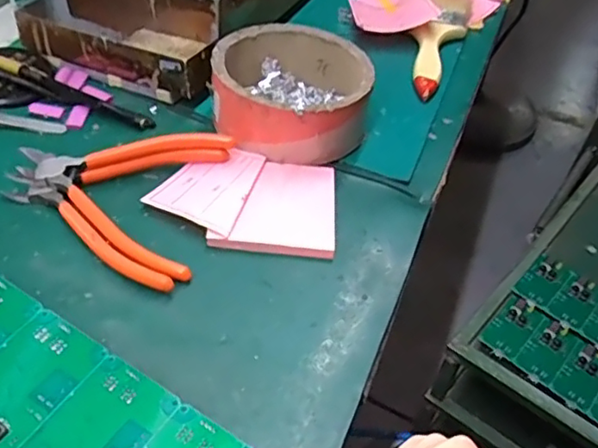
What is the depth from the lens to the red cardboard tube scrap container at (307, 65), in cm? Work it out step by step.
Edges: (211, 83), (374, 83)
Real size parallel to the image plane ≈ 12.8 cm
Size in pixels = 374 - 211 = 163 px
Focal length ≈ 600 px
Depth = focal length * real size / size in pixels = 600 * 12.8 / 163 = 47.1 cm
